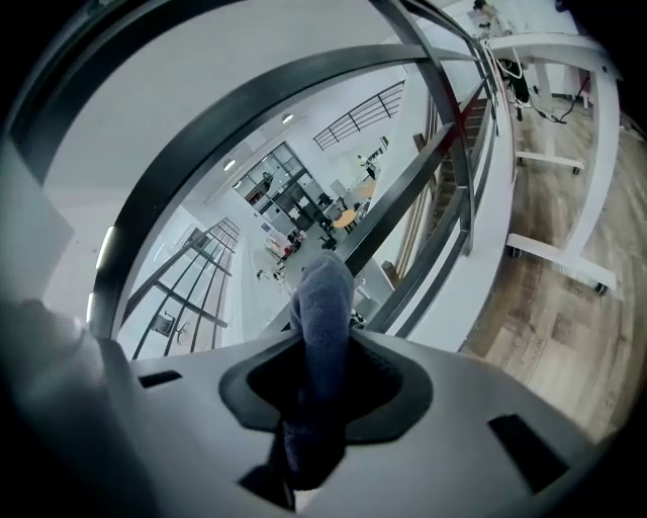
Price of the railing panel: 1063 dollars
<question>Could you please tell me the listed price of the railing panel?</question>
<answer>1063 dollars</answer>
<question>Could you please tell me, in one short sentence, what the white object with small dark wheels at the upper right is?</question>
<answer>It is a white frame on casters, which looks like a table or desk.</answer>
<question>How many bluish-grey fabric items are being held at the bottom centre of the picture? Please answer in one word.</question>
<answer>One</answer>
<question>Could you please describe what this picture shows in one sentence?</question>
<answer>A fisheye view from a gripper holding a dark bluish-grey fabric item beside a dark metal railing, overlooking a bright, white-walled indoor space with a lower floor.</answer>
<question>Is the cloth at <322, 314> further away from the camera than the surface at <368, 238>?</question>
<answer>nope</answer>
